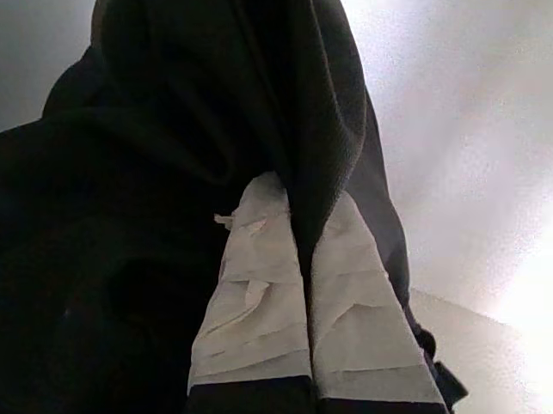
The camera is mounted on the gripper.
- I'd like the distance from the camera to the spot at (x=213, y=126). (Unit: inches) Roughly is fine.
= 5
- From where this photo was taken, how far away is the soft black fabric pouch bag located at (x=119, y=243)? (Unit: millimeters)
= 117
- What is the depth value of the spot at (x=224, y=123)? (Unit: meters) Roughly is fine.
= 0.12
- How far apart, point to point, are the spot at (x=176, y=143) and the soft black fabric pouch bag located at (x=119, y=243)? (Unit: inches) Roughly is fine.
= 1
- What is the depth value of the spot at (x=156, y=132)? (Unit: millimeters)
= 119
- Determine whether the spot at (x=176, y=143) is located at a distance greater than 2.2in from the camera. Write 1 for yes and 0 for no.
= 1
